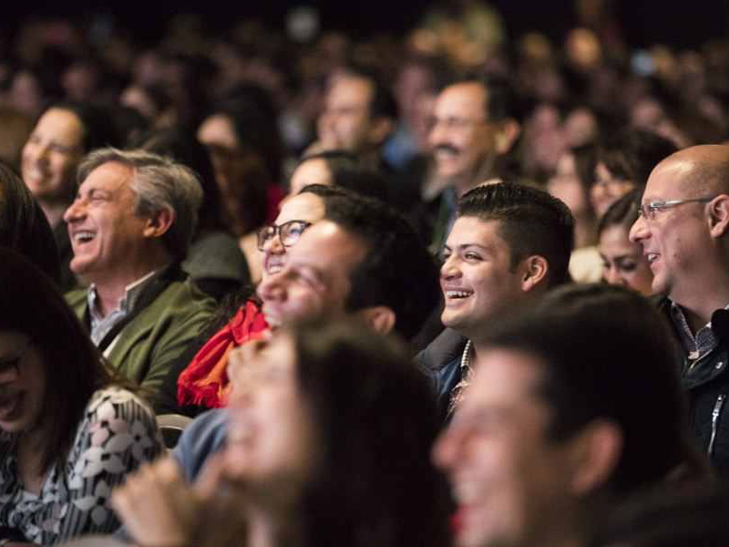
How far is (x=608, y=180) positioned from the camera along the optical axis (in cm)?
775

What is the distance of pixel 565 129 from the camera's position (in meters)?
13.2

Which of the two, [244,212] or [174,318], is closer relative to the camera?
[174,318]

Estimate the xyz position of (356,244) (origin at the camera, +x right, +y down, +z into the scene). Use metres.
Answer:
(-0.02, -0.06, 4.31)

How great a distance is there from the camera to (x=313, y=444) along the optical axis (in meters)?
2.97

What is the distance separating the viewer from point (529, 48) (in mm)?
19418

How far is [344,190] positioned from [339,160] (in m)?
2.43

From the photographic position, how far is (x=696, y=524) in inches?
99.4

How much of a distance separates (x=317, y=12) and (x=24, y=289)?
75.3 ft

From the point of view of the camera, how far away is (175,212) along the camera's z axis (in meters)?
6.89

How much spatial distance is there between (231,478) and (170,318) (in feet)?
11.3

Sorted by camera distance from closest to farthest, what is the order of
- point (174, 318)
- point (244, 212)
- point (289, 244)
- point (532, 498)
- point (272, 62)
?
point (532, 498) < point (289, 244) < point (174, 318) < point (244, 212) < point (272, 62)

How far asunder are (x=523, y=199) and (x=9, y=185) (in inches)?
58.6

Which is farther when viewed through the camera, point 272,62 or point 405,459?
point 272,62

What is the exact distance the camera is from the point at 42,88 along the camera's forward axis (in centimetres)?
1491

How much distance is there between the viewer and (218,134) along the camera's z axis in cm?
1126

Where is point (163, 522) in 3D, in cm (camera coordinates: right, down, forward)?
(-29, 36, 300)

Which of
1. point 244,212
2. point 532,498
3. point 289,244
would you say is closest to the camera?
point 532,498

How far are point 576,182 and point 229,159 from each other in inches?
62.6

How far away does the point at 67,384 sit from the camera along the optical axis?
4.30m

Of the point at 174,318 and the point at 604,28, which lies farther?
the point at 604,28

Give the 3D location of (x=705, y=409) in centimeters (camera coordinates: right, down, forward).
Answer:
(81, 32, 491)

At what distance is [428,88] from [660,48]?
6316 millimetres
